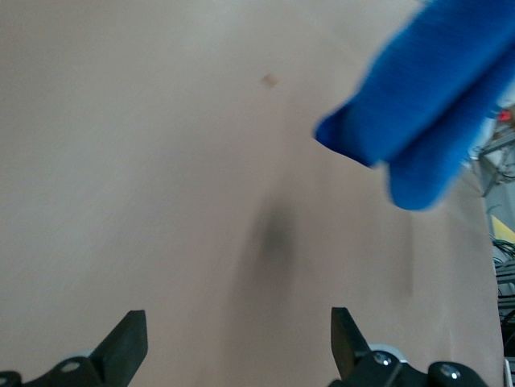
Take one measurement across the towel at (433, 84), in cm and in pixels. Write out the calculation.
Real size ≈ 10.4 cm
Opposite edges: (386, 45), (484, 126)
Apparent size = sqrt((484 - 386)^2 + (126 - 45)^2) = 127 px
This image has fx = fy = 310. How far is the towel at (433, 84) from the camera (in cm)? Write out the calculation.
Distance from the camera = focal length * real size / apparent size = 310 * 10.4 / 127 = 25.4 cm
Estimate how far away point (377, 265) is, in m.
0.552
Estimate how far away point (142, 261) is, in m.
0.343
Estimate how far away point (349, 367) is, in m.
0.116
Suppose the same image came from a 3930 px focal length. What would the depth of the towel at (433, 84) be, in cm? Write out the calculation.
Distance from the camera = focal length * real size / apparent size = 3930 * 10.4 / 127 = 321.8 cm
